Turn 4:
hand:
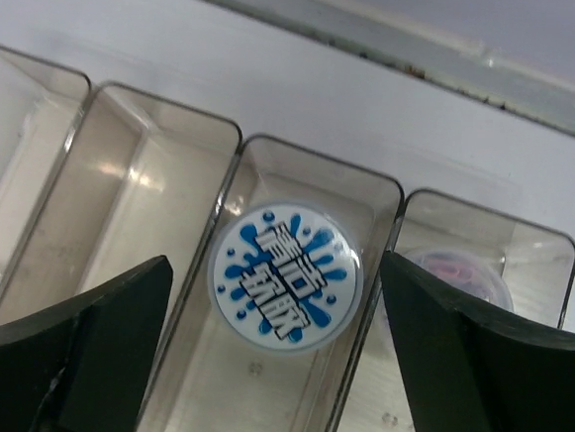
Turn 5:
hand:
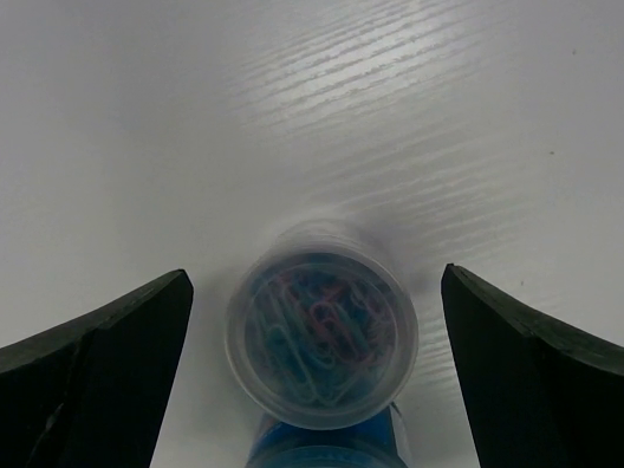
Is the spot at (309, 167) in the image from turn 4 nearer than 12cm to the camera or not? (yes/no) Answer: no
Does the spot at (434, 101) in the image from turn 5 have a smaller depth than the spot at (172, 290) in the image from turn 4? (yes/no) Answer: yes
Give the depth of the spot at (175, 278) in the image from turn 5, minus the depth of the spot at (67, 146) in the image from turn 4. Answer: -4.3cm
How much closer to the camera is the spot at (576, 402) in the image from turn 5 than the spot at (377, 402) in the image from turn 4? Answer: 14.9cm
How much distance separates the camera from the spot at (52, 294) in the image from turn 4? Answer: about 21.6cm
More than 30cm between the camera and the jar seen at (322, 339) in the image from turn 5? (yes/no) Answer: no
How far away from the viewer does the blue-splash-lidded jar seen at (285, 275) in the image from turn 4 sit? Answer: about 16.0cm
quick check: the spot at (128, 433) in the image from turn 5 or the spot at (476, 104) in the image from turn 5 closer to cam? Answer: the spot at (128, 433) in the image from turn 5
